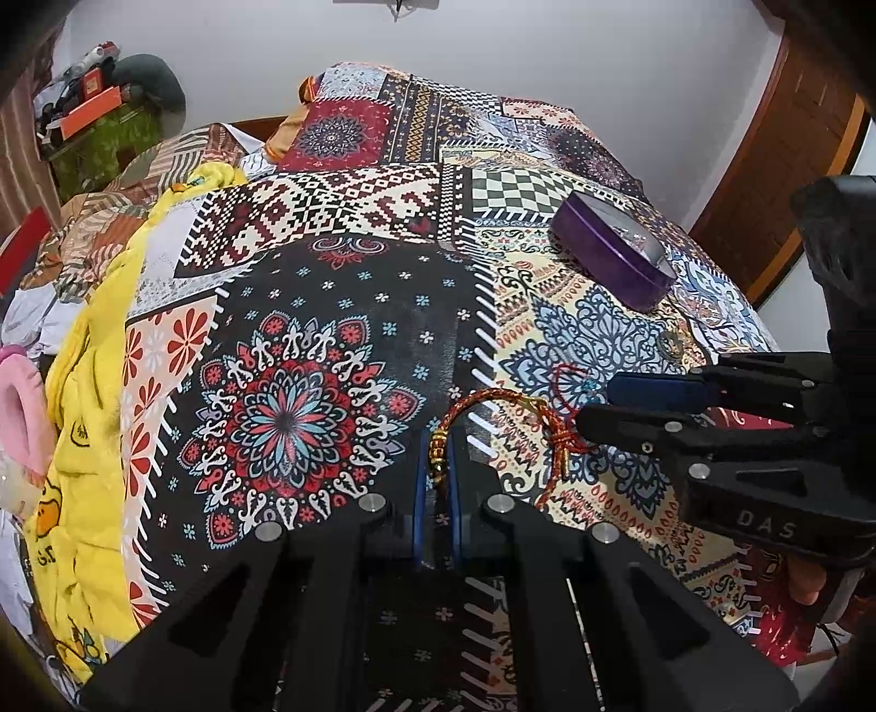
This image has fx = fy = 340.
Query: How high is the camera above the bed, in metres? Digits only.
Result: 0.121
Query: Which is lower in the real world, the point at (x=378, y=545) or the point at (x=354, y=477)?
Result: point at (x=354, y=477)
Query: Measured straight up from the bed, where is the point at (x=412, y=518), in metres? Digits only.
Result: 0.033
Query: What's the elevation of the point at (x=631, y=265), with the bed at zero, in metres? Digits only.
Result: 0.029
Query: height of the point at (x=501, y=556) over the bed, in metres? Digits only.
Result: 0.046
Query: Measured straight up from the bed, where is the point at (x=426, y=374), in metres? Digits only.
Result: 0.000
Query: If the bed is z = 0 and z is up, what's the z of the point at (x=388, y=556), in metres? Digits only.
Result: 0.038
